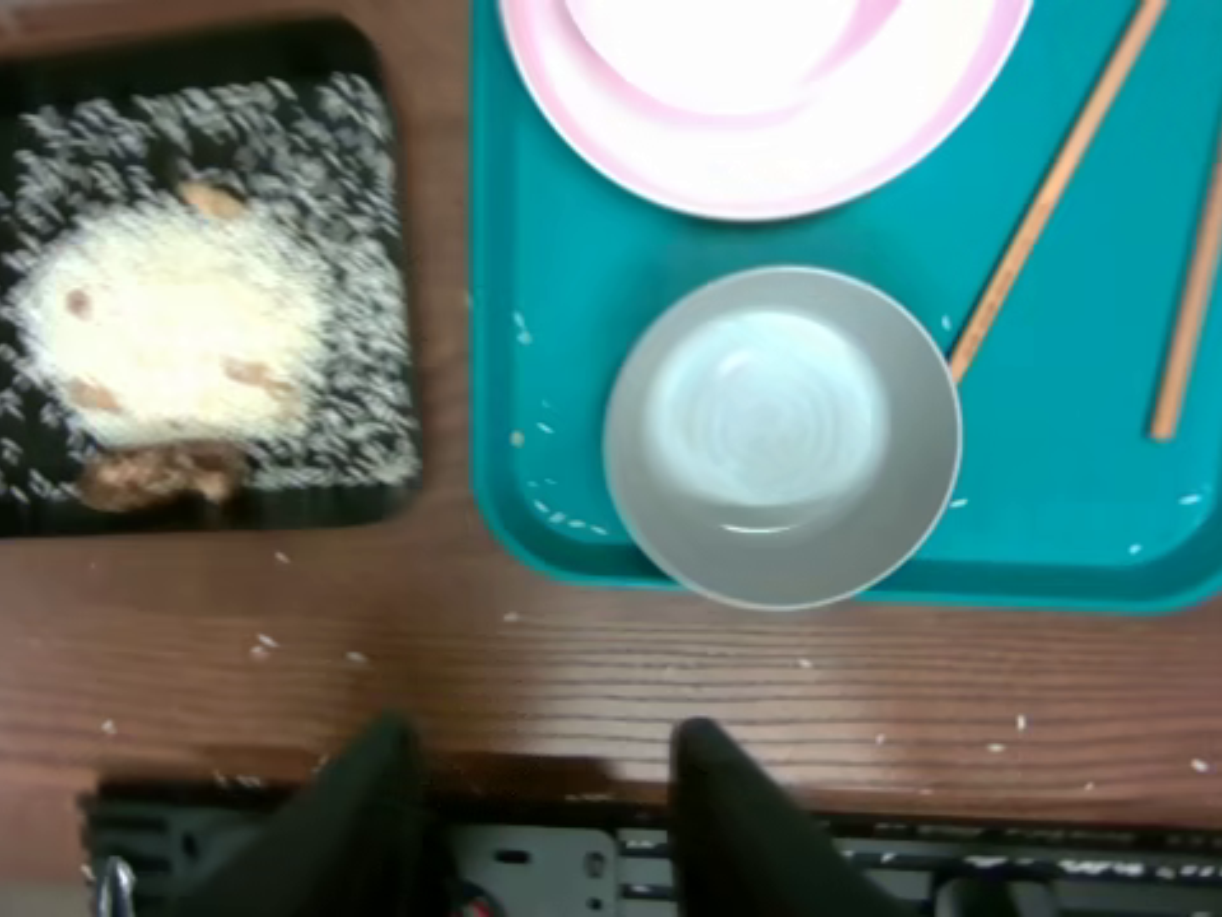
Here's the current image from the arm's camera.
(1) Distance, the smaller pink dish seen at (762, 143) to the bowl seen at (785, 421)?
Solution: 0.104 m
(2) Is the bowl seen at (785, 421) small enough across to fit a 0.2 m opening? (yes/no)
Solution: Yes
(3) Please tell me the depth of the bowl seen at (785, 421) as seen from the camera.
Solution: 0.318 m
